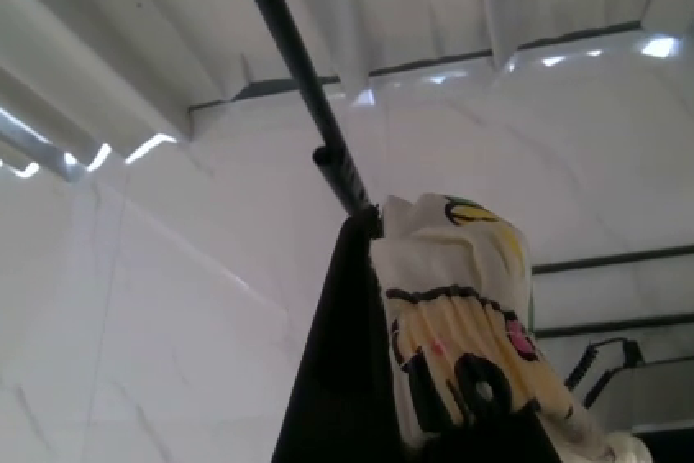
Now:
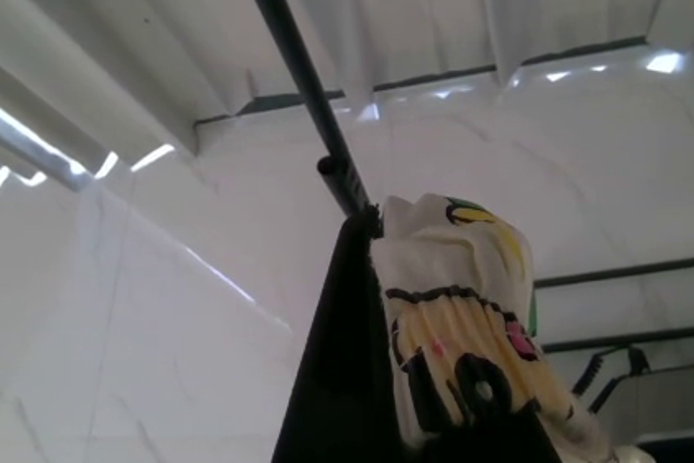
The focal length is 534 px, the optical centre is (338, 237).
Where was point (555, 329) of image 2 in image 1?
[549, 315]
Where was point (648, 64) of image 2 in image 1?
[644, 49]
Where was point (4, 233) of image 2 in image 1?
out of view
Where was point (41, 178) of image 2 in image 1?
[34, 169]
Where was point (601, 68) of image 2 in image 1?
[596, 52]
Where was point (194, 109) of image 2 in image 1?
[189, 95]
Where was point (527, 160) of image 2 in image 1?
[522, 147]
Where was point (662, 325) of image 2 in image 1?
[653, 312]
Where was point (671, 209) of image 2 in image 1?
[665, 196]
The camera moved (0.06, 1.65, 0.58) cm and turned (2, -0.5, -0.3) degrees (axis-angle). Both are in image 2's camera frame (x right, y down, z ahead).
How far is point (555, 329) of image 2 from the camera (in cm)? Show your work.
In image 1: (549, 315)
Lens distortion: small
With the camera's turn undone = (549, 315) rotated by (-2, 0.5, 0.3) degrees = (555, 336)
Parallax in y = 336 - 329 = 7 px, too small to triangulate
Estimated depth ≈ 113.5 cm
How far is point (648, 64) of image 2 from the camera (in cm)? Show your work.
In image 1: (644, 49)
Lens distortion: small
With the camera's turn undone = (644, 49) rotated by (-2, 0.5, 0.3) degrees = (648, 70)
Parallax in y = 70 - 64 = 6 px, too small to triangulate
Estimated depth ≈ 132.0 cm
